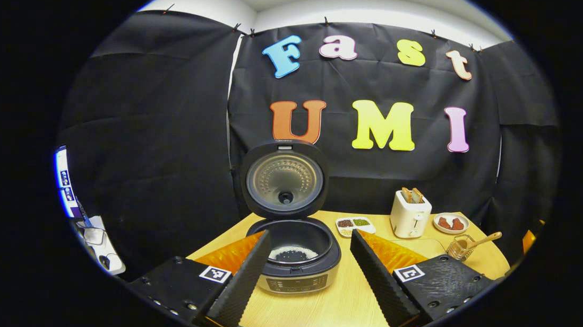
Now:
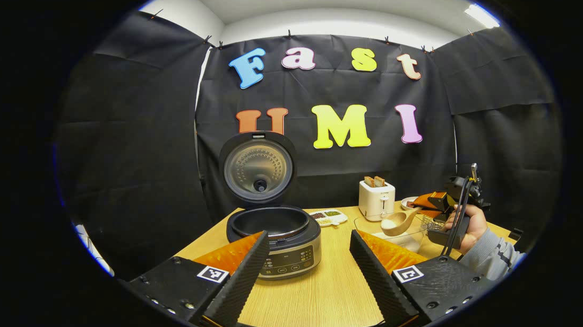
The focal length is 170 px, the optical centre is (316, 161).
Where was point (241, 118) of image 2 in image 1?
[276, 109]
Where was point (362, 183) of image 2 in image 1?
[398, 194]
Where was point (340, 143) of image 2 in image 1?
[381, 145]
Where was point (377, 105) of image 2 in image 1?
[425, 105]
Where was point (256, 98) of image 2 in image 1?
[292, 88]
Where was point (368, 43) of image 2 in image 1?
[414, 35]
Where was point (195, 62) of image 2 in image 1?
[226, 51]
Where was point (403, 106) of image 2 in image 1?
[453, 109]
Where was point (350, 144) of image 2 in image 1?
[391, 147]
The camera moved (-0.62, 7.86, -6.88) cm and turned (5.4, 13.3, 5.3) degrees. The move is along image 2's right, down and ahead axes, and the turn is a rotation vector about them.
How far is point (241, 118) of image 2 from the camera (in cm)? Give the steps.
Same point in image 1: (276, 109)
Lens distortion: too large to triangulate
Depth by eye ≈ 88.0 cm
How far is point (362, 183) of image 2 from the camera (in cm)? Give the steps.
Same point in image 1: (398, 194)
Lens distortion: too large to triangulate
Depth by eye ≈ 73.0 cm
